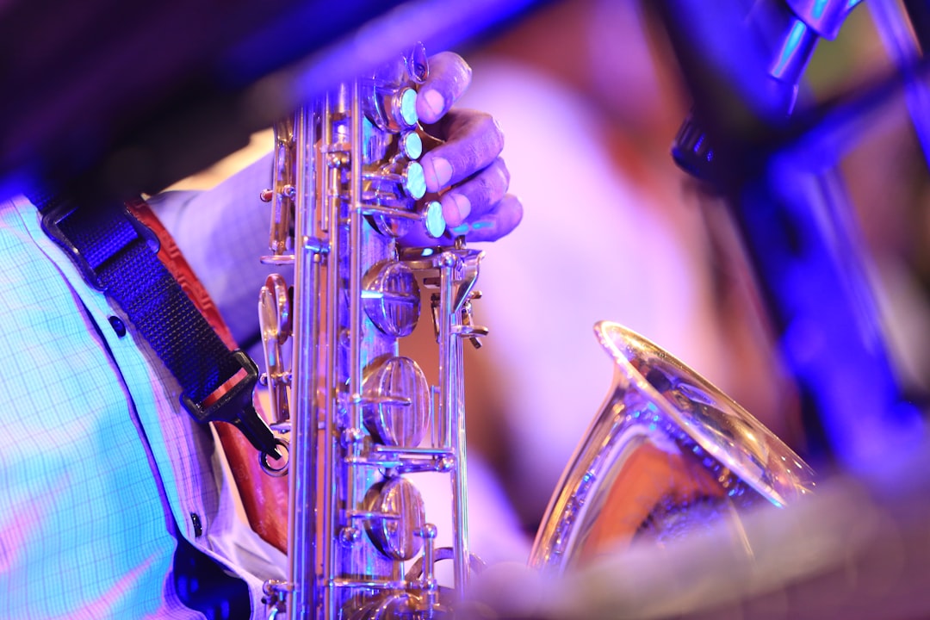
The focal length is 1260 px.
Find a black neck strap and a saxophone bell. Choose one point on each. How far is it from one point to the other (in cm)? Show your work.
Black neck strap: pixel (158, 311), depth ~ 63.7 cm
Saxophone bell: pixel (661, 461), depth ~ 56.6 cm
Gap across the image ~ 25.2 cm
Depth gap = 63.7 - 56.6 = 7.1 cm
Total distance = sqrt(gap across the image**2 + depth gap**2) = sqrt(25.2**2 + 7.1**2) = 26.2 cm
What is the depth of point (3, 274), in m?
0.607
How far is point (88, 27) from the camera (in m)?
0.308
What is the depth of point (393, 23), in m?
0.321
